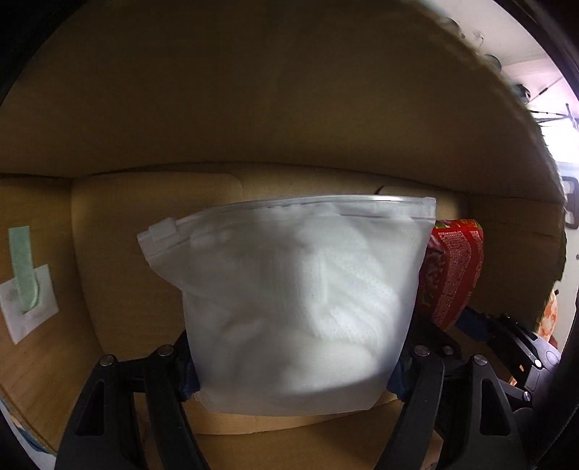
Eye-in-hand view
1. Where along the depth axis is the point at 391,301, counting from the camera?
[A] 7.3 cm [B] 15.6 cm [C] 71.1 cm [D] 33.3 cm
[A] 7.3 cm
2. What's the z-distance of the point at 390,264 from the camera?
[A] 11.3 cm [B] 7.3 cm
[B] 7.3 cm
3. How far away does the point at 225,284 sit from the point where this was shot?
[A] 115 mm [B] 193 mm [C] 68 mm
[C] 68 mm
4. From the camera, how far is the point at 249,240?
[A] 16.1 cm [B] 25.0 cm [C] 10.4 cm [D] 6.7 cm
[D] 6.7 cm
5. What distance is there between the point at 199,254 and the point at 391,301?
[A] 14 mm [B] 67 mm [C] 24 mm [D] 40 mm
[B] 67 mm
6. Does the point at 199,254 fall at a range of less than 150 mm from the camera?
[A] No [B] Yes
[B] Yes
